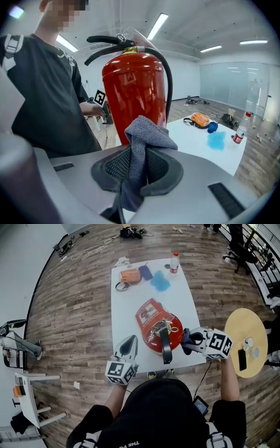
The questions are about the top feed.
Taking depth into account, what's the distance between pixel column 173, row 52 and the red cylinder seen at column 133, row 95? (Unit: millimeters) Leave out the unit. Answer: 4374
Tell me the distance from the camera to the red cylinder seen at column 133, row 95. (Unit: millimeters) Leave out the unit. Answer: 99
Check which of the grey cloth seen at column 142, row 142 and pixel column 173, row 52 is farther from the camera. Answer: pixel column 173, row 52
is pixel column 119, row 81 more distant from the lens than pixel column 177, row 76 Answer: No.
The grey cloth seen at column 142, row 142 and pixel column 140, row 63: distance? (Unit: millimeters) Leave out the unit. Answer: 117
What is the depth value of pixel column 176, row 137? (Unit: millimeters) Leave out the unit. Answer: 454
